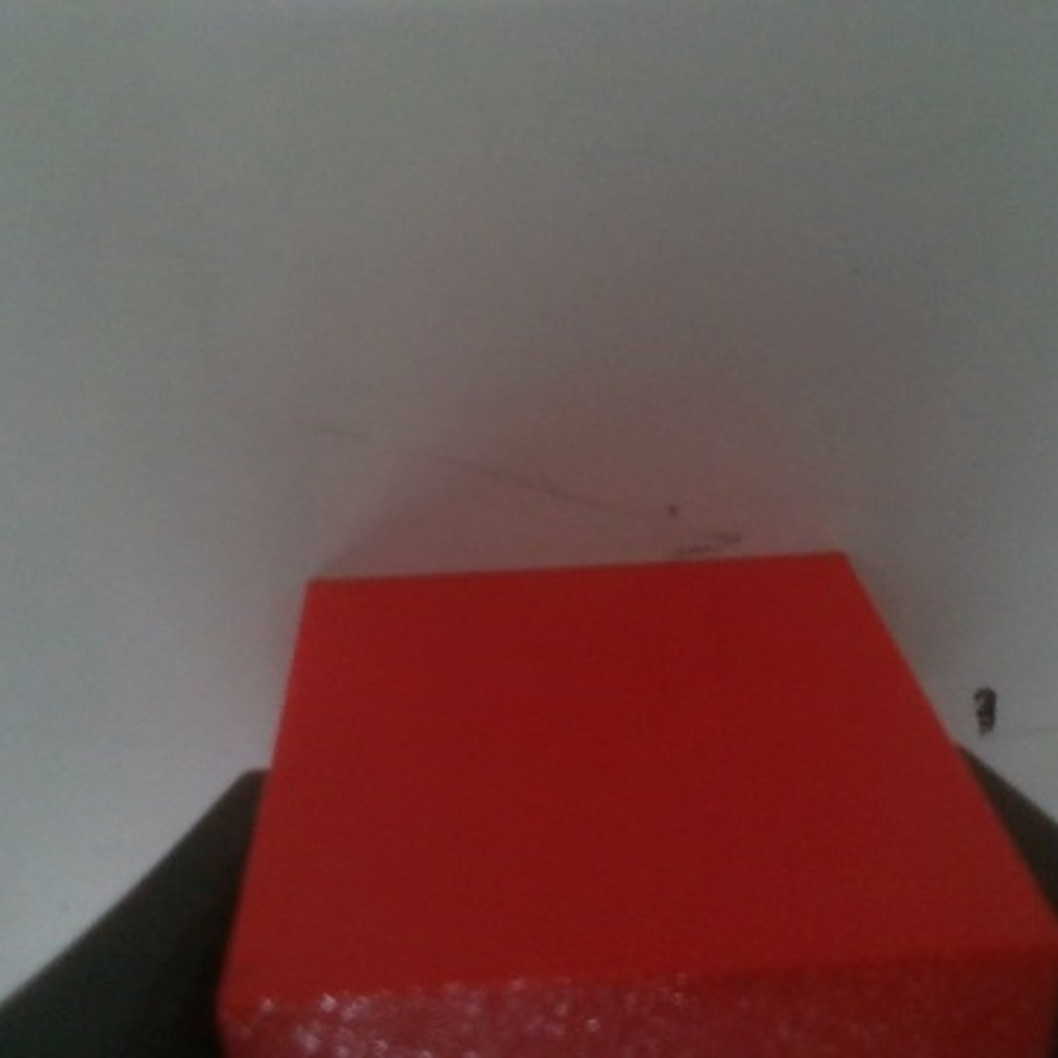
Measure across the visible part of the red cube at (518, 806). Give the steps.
Physical size ≈ 4.9 cm
Opposite edges: (263, 806), (985, 806)
Size in pixels = 985 − 263 = 722 px
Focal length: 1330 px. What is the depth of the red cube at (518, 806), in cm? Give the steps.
Depth = focal length × physical size / size in pixels = 1330 × 4.9 / 722 = 9.0 cm
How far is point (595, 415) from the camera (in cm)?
11.0
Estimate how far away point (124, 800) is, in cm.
12.0
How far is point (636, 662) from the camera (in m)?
0.105
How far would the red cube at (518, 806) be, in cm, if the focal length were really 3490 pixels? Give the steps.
Depth = focal length × physical size / size in pixels = 3490 × 4.9 / 722 = 23.7 cm
